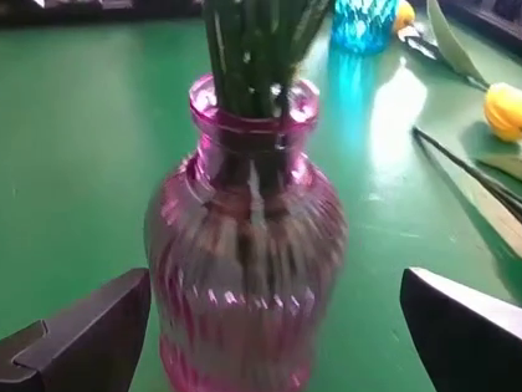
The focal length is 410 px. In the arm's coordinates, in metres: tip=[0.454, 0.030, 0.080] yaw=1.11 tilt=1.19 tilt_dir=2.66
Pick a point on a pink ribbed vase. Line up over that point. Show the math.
Pink ribbed vase: pixel (247, 293)
Spot straight below the gripper: (287, 291)
Gap right in the image: about -0.010 m
Gap up in the image: about -0.002 m
Image right, in the arm's axes = (cos(yaw), sin(yaw)) = (cos(1.11), sin(1.11)) = (0.445, 0.896)
Image up, in the arm's axes = (-sin(yaw), cos(yaw)) = (-0.896, 0.445)
Move = gap right * image right + gap up * image up = -0.010 * (0.445, 0.896) + (-0.002) * (-0.896, 0.445) = (-0.003, -0.010) m
Goal = tip + move = (0.454, 0.030) + (-0.003, -0.010) = (0.451, 0.020) m
Distance to move = sqrt((-0.003)^2 + (-0.010)^2) = 0.010 m
Already lined up (within 0.02 m)? 0.010 < 0.02, so yes
